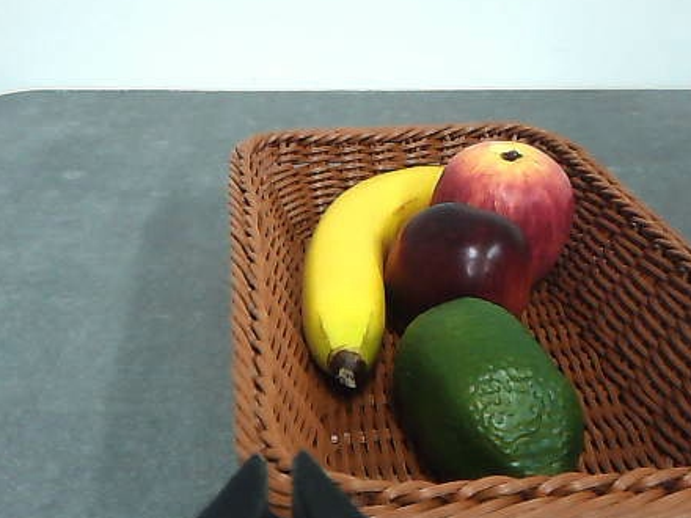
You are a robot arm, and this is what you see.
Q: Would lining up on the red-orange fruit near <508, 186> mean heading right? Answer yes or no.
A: Yes
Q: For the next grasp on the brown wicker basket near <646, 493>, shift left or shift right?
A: right
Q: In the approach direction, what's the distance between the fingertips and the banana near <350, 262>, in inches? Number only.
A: 7.8
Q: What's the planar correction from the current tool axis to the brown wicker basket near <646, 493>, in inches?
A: right 3.8, down 1.7
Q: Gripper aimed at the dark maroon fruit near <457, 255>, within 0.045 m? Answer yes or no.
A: No
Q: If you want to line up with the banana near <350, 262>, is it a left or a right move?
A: right
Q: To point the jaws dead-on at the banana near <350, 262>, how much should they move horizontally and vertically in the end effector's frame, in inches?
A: right 1.2, down 0.9
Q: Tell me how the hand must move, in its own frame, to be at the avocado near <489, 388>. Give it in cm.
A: right 6.7, down 3.7, forward 10.3
